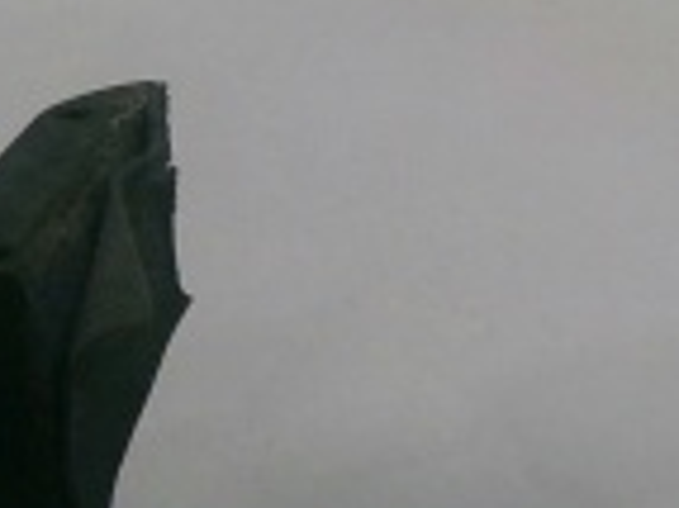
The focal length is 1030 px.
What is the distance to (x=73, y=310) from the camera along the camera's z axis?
86mm

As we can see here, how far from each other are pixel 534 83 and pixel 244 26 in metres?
0.06

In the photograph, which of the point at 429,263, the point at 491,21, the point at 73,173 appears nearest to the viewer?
the point at 73,173

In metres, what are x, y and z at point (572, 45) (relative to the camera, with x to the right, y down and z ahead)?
(0.052, -0.047, 0.225)

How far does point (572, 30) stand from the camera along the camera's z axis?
0.23 meters

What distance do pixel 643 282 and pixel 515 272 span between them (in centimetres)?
2.3

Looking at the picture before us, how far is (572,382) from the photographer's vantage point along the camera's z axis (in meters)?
0.16

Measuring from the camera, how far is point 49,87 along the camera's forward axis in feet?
0.67

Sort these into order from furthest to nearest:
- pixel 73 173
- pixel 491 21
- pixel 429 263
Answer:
pixel 491 21, pixel 429 263, pixel 73 173

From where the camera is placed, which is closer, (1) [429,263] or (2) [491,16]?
(1) [429,263]

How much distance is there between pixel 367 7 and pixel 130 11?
5.2 centimetres

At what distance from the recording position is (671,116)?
8.29 inches

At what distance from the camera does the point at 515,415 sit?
0.16 meters

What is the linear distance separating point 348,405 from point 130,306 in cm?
6.4

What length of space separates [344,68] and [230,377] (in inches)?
3.22

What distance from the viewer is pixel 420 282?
0.17m

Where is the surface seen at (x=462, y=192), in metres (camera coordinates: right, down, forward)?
(0.023, -0.012, 0.191)

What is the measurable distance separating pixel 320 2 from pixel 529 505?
0.424 feet

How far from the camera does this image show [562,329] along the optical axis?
0.555ft

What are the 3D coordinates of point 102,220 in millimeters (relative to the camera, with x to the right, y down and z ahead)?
(-21, -3, 93)

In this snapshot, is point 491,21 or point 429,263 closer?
point 429,263

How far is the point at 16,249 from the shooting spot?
0.259 feet
